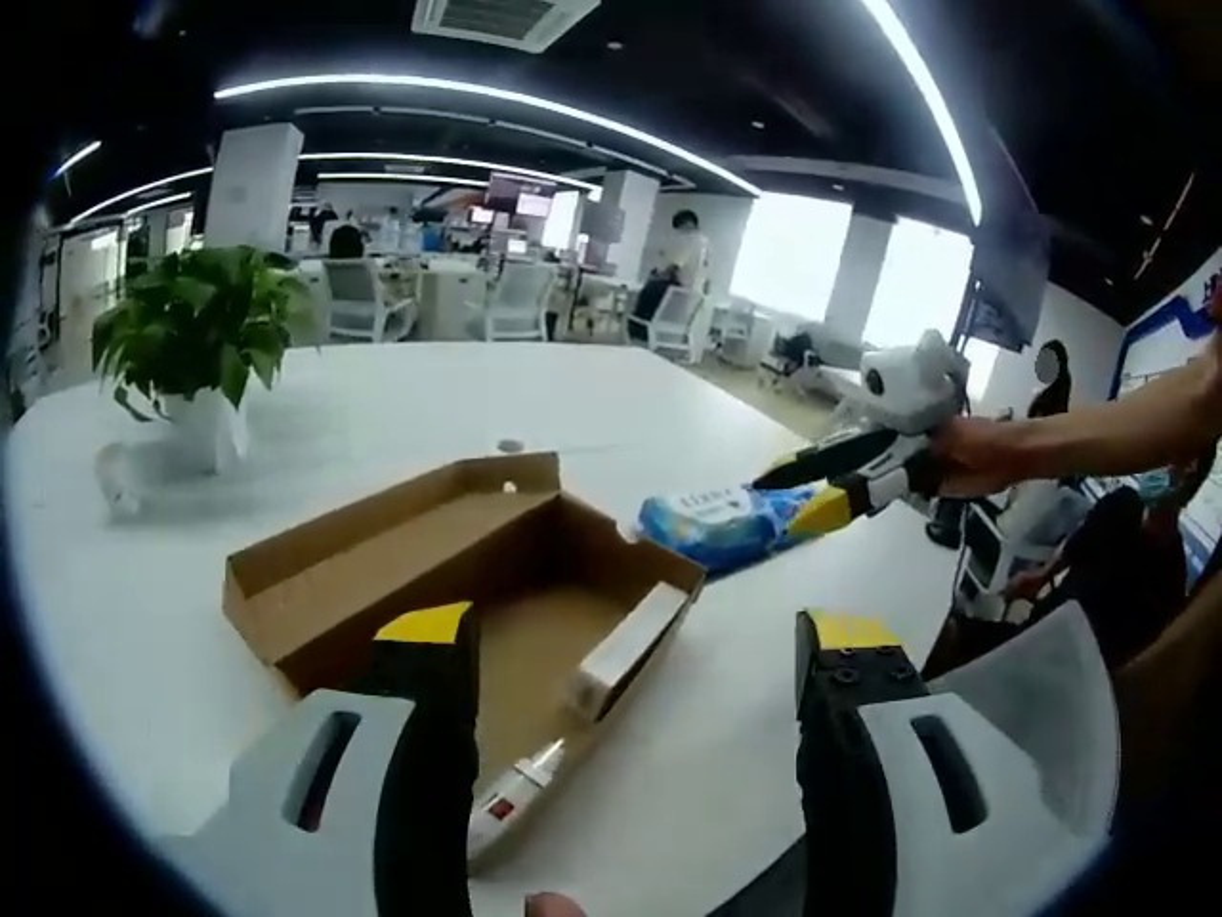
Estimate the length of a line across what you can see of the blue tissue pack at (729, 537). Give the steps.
Real size ≈ 9.6 cm
Endpoints: (728, 488), (730, 570)
Size in pixels = √((730 − 728)² + (570 − 488)²) = 82 px
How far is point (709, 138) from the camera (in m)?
4.146
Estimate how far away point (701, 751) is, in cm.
24.1
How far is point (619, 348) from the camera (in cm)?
129.4
